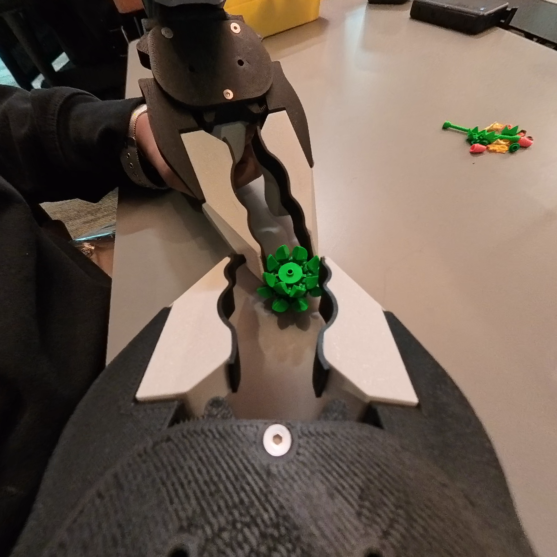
Operator: Camera distance of the spot at pixel <149, 80> in mm? No need to be exact. Format: JSON
Robot: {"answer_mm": 130}
Operator: How far back is the yellow bin located at <277, 12> relative to the black case located at <461, 12>, as seen by the camera in mm? No need to be exact. Format: JSON
Robot: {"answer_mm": 65}
Operator: Give the 3D distance separating the black case located at <461, 12> and the yellow bin located at <277, 12>. I need it in mm. No need to be exact. Format: JSON
Robot: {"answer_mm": 291}
